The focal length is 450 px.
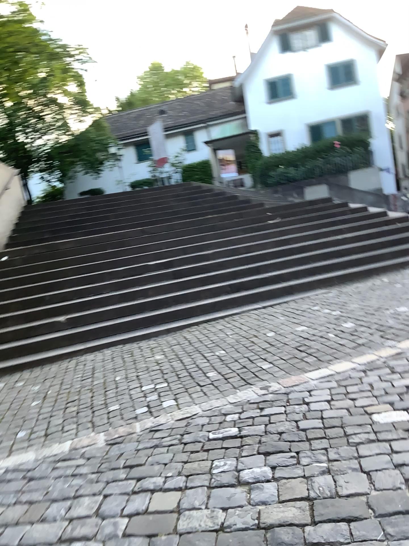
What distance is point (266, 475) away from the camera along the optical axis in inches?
89.4

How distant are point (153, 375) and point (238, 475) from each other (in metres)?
1.96

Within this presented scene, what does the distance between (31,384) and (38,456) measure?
5.54 ft

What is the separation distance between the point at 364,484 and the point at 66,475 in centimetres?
170

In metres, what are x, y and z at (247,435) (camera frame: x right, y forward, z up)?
(0.26, 2.75, -1.01)

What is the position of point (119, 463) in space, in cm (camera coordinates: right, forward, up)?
(-50, 272, -117)

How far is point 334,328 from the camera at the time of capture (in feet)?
14.9

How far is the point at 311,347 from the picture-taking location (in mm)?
4145

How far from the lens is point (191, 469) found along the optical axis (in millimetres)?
2480

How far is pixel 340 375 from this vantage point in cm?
338

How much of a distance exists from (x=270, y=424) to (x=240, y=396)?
554 mm

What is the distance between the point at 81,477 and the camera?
2652 millimetres

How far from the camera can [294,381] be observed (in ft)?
11.3

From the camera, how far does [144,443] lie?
9.55 ft

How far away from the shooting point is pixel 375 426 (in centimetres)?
253

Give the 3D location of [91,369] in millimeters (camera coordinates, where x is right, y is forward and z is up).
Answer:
(-1156, 4695, -1052)
